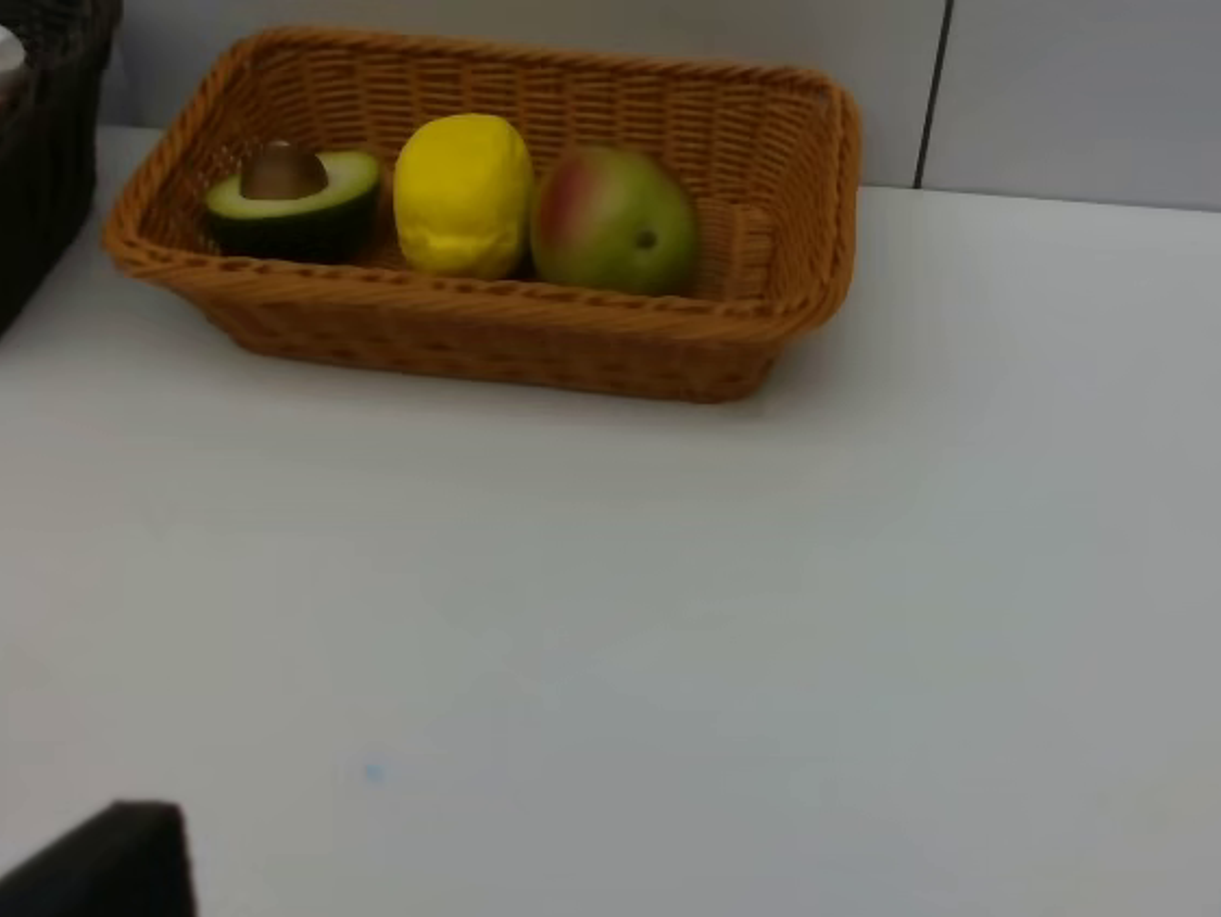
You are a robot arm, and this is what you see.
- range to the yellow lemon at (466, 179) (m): 0.515
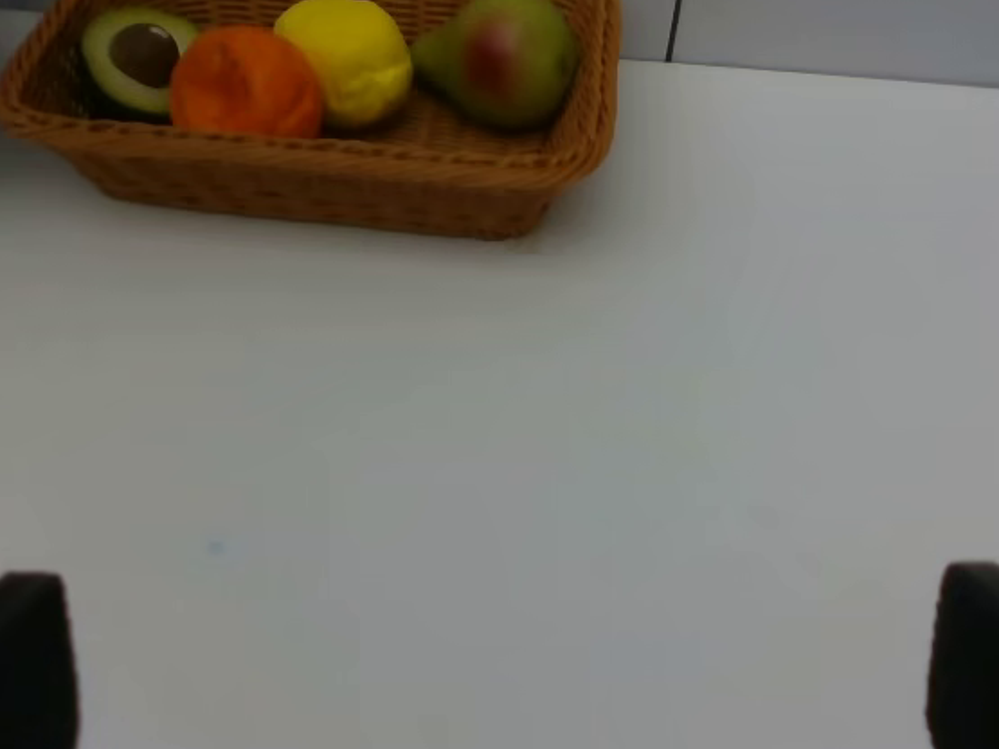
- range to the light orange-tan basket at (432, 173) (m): 0.472
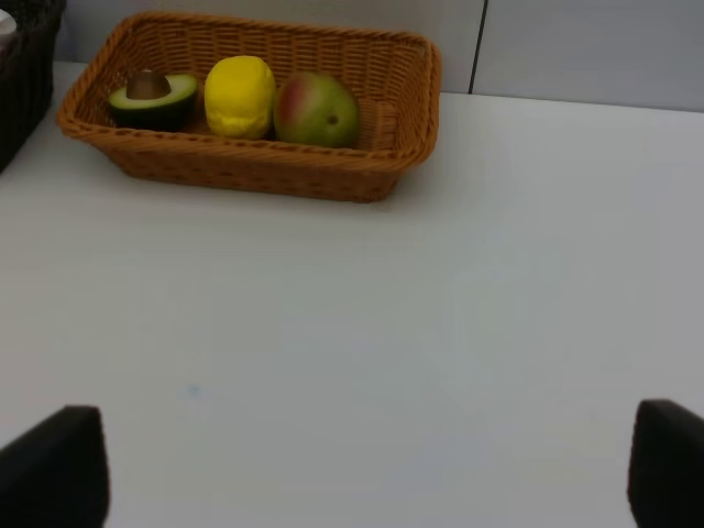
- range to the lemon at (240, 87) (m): 0.514
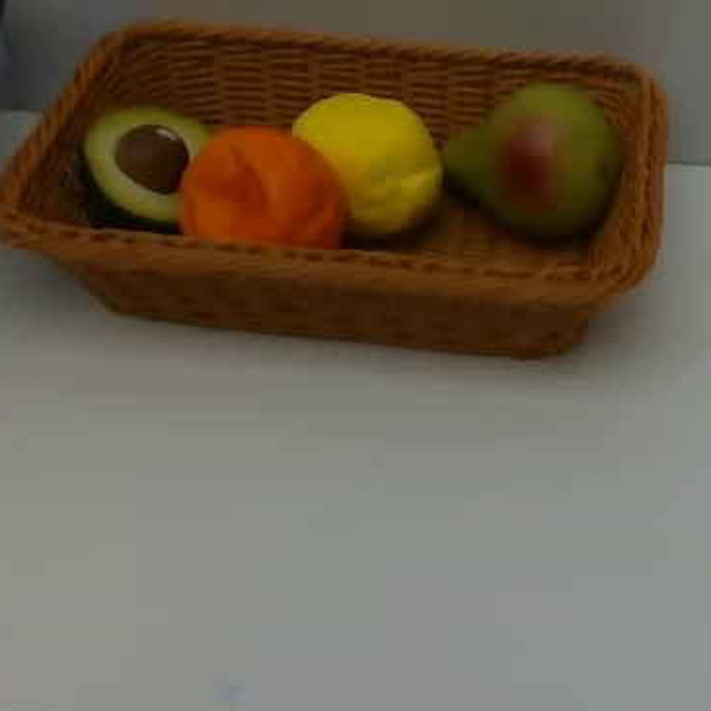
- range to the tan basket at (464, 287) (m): 0.472
